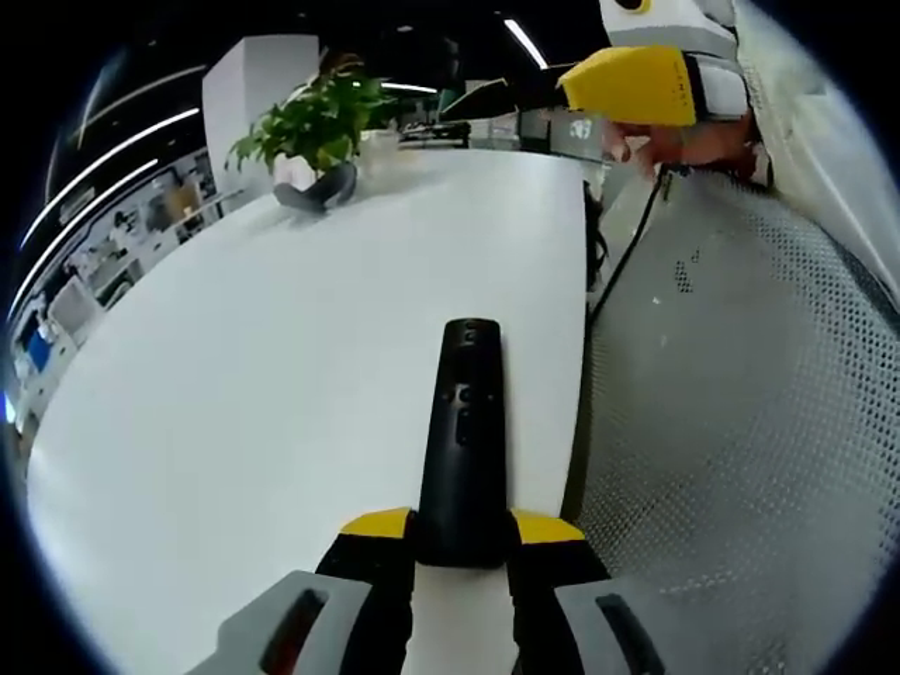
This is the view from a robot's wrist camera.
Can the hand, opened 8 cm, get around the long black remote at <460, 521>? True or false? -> True
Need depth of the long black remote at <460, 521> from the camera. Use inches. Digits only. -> 3.9
